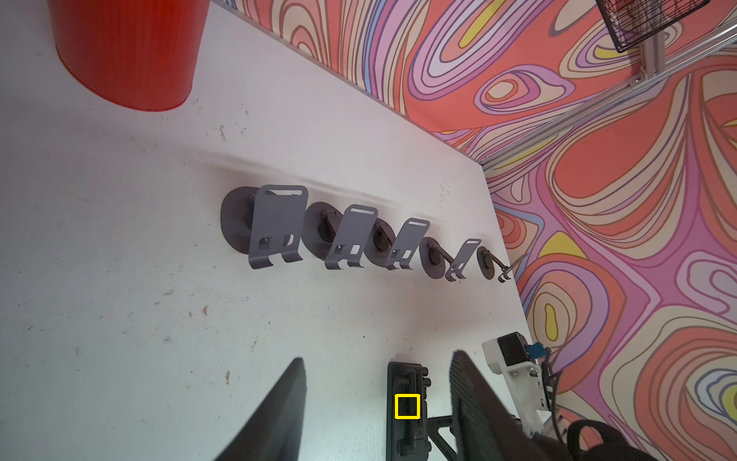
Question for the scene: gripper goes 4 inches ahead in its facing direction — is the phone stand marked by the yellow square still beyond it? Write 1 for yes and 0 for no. 1
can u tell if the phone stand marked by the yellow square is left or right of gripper right
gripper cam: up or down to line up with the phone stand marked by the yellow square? down
